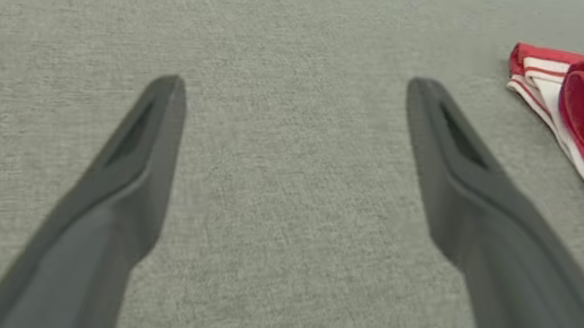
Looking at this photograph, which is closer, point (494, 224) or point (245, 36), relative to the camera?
point (494, 224)

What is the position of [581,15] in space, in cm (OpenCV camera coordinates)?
(25.3, -12.9, 46.8)

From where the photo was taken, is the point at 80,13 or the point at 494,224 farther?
the point at 80,13

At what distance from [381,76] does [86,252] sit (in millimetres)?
234

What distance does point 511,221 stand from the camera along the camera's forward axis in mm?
75

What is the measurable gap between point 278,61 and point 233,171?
82mm

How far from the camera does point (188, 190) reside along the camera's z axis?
20.0 cm

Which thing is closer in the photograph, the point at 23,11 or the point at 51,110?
the point at 51,110

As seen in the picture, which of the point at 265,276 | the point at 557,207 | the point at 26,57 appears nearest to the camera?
the point at 265,276

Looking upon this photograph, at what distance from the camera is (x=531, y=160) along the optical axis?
0.272 m

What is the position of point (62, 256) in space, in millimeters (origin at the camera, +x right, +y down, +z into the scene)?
(-29, 11, 72)

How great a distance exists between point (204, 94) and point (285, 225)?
0.072 meters

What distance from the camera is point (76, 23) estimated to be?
250 mm

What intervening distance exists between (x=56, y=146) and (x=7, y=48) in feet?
0.202

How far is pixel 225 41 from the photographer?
27.2 centimetres

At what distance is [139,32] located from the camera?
25.8cm

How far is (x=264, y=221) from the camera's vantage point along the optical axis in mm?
201

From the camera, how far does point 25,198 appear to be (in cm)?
17.9

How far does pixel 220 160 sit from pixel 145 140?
4.98 inches

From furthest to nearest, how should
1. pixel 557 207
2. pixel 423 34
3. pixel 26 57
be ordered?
1. pixel 423 34
2. pixel 557 207
3. pixel 26 57

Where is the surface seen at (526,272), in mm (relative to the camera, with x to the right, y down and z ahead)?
(28, 13, 70)

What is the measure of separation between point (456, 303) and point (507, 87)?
0.162 meters

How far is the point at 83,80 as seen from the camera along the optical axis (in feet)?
0.731
